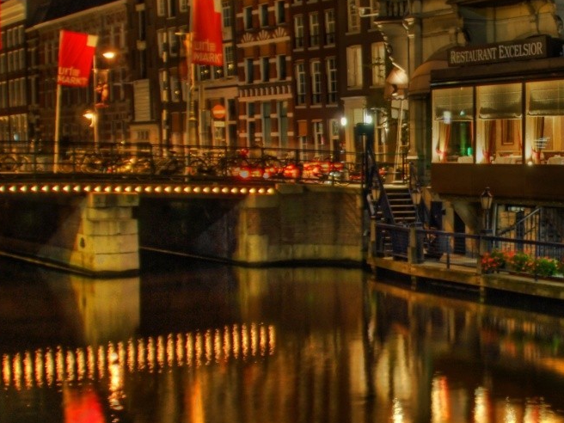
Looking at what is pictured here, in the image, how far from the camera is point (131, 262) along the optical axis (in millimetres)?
46307

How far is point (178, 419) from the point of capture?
22.1 metres

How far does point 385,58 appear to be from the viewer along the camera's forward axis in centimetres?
5687

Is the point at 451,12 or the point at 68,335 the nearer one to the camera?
the point at 68,335

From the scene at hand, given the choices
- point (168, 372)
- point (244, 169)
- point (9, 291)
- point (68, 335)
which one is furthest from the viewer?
point (244, 169)

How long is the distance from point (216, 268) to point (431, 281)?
12051mm

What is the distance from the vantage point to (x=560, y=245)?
31.4 metres

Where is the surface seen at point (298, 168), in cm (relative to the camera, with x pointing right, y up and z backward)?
(73, 181, -5069)

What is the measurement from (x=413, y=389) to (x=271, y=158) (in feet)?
94.1

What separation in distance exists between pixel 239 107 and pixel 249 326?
140 feet

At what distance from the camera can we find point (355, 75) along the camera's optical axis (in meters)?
61.6

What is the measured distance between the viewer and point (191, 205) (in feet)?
176

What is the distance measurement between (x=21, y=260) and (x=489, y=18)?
79.8 feet

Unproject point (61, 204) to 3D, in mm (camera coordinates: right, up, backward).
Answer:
(-9196, 324, -53243)

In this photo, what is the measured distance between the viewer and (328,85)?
6430cm

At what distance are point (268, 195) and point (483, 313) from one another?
16.4 metres

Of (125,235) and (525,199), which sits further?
(125,235)

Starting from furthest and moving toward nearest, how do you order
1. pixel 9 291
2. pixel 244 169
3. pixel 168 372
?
1. pixel 244 169
2. pixel 9 291
3. pixel 168 372

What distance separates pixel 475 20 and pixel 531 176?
9.03 m

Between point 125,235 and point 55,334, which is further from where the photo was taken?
point 125,235

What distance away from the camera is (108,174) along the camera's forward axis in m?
46.2

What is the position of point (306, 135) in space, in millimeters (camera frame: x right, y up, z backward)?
(1379, 4180, -66786)

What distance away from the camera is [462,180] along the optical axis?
1508 inches
